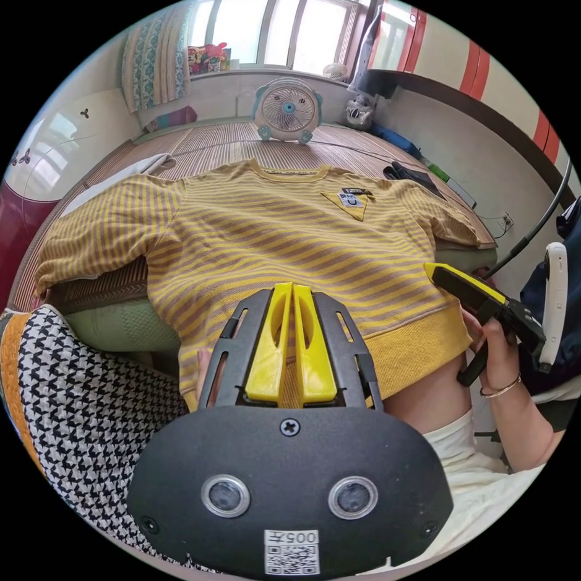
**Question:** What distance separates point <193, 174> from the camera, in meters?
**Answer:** 0.495 meters

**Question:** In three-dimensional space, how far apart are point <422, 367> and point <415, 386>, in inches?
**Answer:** 1.6 inches

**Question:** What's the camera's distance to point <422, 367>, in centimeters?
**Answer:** 19.4 centimeters

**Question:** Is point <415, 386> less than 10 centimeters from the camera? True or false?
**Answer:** false

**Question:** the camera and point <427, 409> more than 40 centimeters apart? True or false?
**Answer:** false

